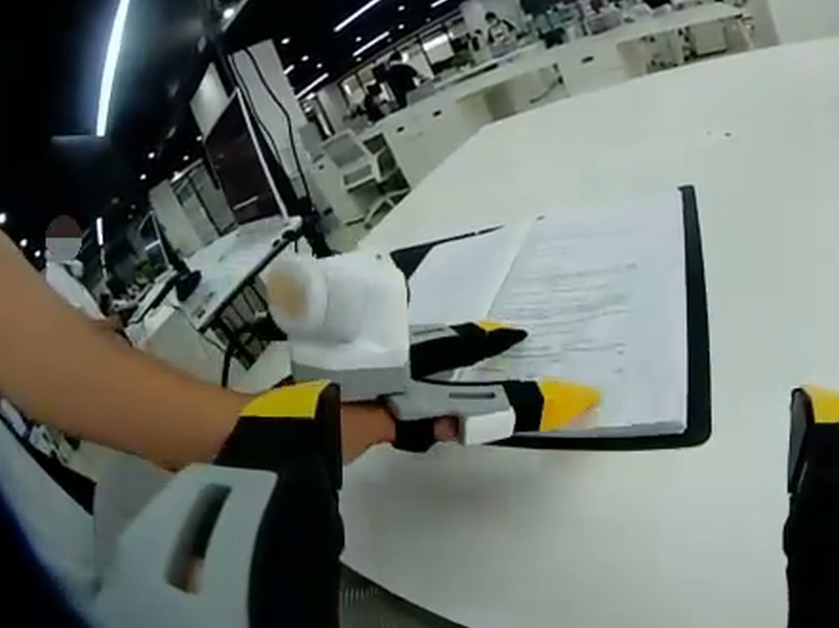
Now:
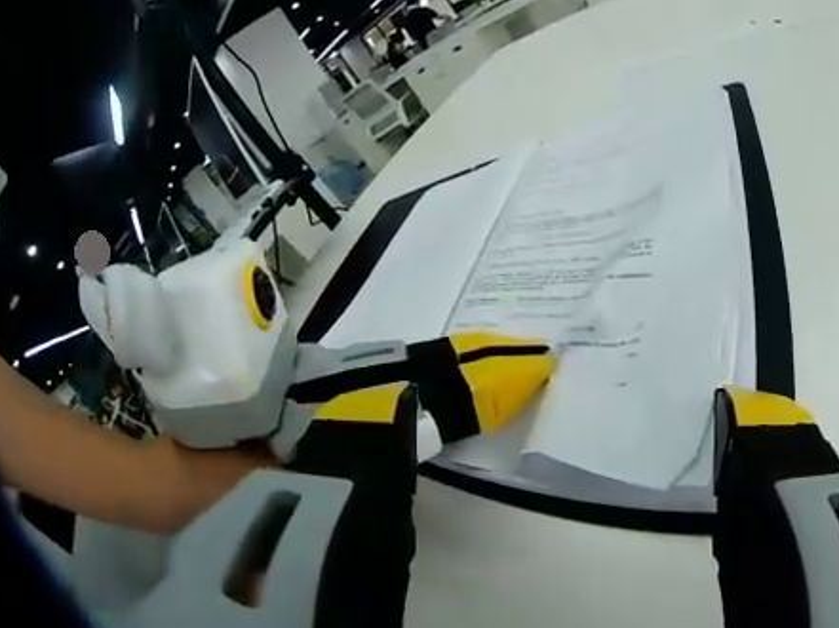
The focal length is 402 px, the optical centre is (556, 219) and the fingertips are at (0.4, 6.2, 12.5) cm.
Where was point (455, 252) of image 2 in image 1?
[473, 293]
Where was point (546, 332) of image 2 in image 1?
[557, 342]
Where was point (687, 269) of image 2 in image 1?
[654, 314]
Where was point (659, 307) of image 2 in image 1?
[633, 329]
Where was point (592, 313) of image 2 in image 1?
[589, 332]
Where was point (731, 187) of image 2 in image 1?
[679, 261]
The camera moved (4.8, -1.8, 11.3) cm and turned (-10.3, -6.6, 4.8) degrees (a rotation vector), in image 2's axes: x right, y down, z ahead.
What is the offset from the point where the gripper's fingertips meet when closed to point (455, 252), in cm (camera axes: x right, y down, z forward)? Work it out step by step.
In image 1: (473, 293)
Lens distortion: small
With the camera's turn undone = (473, 293) rotated by (10.3, 6.6, -4.8) degrees = (525, 224)
Shift in x = 525 - 455 = 70 px
Pixels from centre = 525 - 556 = -31 px
Depth = (focal length * move right - pixels from centre * move ahead) / shift = (402 * 4.8 - (-31) * 11.3) / 70 = (1929.6 - (-350.3)) / 70 = 2279.9 / 70 = 32.6 cm
Right of the camera ~ -8.4 cm
Down from the camera ~ 2.7 cm
Offset = (right, down, depth) - fingertips = (-8.4, 2.7, 32.6) - (0.4, 6.2, 12.5) = (-8.8, -3.5, 20.1) cm
If I closed now, would that point be between the fingertips? no
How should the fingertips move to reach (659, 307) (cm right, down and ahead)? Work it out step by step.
In image 1: (633, 329)
Lens distortion: small
With the camera's turn undone = (633, 329) rotated by (10.3, 6.6, -4.8) degrees = (685, 248)
Shift in y = 248 - 307 = -59 px
Pixels from centre = 248 - 219 = 29 px
Depth = (focal length * move down - pixels from centre * move ahead) / shift = (402 * (-1.8) - 29 * 11.3) / (-59) = (-723.6 - 327.7) / (-59) = -1051.3 / (-59) = 17.8 cm
Right of the camera ~ 4.7 cm
Down from the camera ~ 4.0 cm
Offset = (right, down, depth) - fingertips = (4.7, 4.0, 17.8) - (0.4, 6.2, 12.5) = (4.3, -2.2, 5.3) cm
If I closed now, would that point be between the fingertips? no
